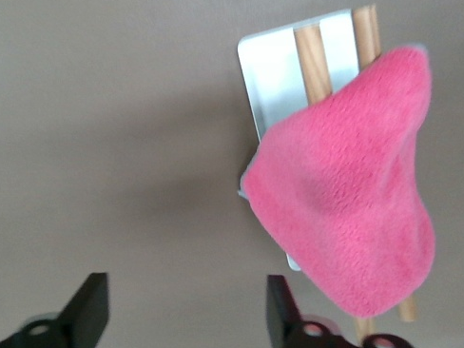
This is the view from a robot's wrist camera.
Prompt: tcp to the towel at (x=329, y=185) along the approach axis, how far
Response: Around 55 mm forward.

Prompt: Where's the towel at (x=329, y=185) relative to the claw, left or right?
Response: Hmm, right.

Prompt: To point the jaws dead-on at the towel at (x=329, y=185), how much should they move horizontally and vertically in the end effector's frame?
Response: It's 79 mm right and 36 mm up.

